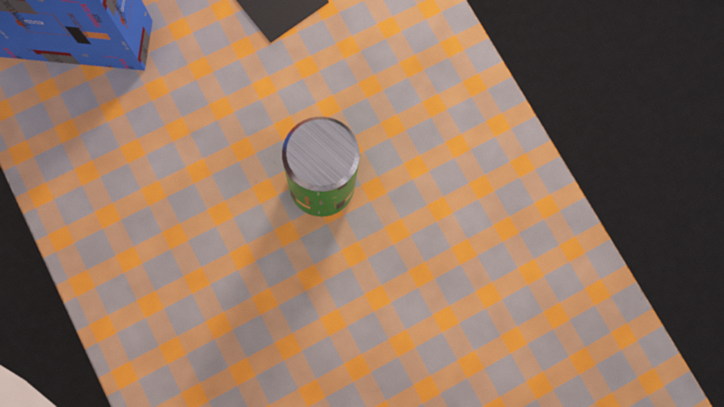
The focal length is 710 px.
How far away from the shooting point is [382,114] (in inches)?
29.11

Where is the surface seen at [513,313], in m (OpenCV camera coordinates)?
(0.149, 0.109, 0.703)

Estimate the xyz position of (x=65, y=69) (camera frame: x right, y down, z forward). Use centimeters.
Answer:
(-30.4, -13.8, 73.3)

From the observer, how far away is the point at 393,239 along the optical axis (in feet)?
2.339

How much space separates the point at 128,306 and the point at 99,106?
20.6 cm

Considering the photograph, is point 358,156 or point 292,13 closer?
point 358,156

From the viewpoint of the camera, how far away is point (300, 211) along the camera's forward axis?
714mm

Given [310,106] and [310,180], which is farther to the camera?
[310,106]

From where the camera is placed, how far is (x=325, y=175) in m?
0.597

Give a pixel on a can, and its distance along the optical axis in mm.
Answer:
[321, 165], 599 mm

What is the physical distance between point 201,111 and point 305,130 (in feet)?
0.572

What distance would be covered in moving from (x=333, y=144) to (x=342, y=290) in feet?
0.545

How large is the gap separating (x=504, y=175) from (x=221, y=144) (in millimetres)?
290

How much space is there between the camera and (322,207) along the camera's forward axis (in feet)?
2.175

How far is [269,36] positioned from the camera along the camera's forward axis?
0.748 meters

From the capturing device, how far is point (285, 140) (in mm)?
605

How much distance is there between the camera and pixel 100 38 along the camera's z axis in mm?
665

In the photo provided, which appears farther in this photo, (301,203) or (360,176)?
(360,176)
